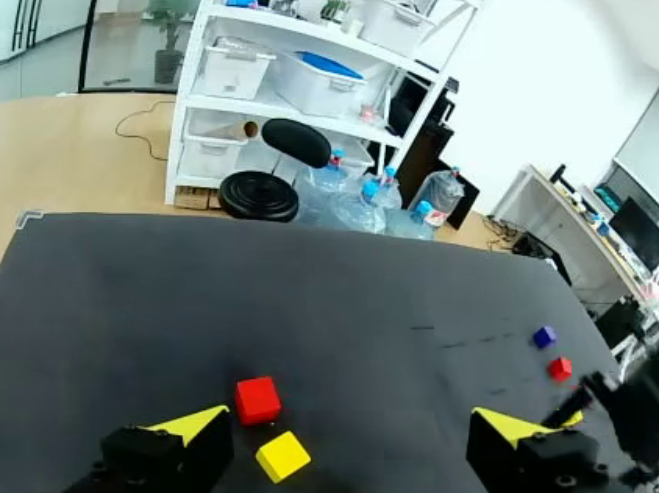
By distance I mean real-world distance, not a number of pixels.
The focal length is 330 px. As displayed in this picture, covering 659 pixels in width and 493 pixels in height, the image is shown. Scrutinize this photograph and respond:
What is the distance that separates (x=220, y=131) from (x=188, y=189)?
35.5cm

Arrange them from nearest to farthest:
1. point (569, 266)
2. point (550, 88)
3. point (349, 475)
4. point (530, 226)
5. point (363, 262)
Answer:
1. point (349, 475)
2. point (363, 262)
3. point (550, 88)
4. point (569, 266)
5. point (530, 226)

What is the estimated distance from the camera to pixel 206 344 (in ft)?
0.947

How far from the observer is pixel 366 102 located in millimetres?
1863

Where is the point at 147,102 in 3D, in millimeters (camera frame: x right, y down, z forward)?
(-1569, -1300, 2344)

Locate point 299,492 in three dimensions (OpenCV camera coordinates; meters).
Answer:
(-0.028, 0.197, 0.211)

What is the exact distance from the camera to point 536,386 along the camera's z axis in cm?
40.1

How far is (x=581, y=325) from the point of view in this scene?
24.51 inches

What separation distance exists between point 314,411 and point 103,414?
0.193 meters

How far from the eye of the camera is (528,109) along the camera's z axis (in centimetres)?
206.3

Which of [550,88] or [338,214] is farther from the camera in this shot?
[550,88]

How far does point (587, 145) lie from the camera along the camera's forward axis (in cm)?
224.8

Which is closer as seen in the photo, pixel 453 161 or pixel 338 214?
pixel 338 214

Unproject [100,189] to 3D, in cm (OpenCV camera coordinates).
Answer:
(-120.8, -34.5, 142.2)

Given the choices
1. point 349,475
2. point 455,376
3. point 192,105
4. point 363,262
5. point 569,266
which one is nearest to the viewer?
point 349,475

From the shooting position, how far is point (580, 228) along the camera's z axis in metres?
2.482

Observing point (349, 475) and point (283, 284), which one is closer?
point (349, 475)

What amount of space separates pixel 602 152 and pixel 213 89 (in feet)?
10.709

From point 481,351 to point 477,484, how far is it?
201 millimetres

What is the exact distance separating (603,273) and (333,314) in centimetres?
315.7

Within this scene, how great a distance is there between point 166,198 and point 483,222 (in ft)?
8.228

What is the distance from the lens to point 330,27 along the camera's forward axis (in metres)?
1.238

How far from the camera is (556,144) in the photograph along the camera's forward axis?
2.262 m
